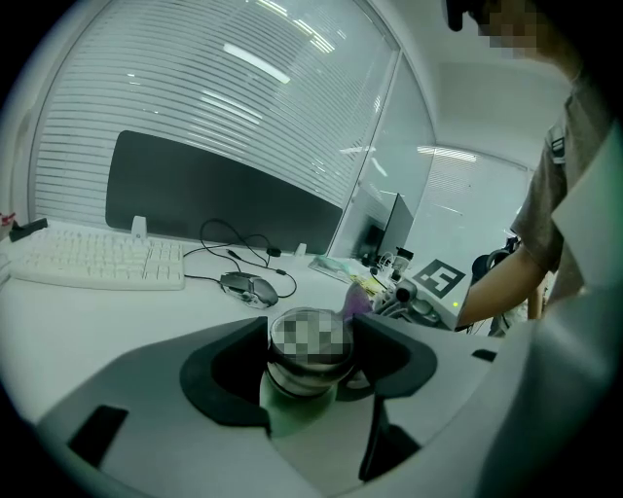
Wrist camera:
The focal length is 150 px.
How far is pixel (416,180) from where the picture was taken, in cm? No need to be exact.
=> Close to 121 centimetres.
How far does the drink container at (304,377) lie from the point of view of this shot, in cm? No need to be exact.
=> It's 6 centimetres away.
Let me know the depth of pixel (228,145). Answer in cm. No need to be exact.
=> It's about 34 centimetres away.
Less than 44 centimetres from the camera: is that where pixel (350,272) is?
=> No.
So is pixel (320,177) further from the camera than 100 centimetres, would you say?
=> No.
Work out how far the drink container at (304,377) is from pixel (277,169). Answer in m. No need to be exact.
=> Best guess: 0.54 metres.
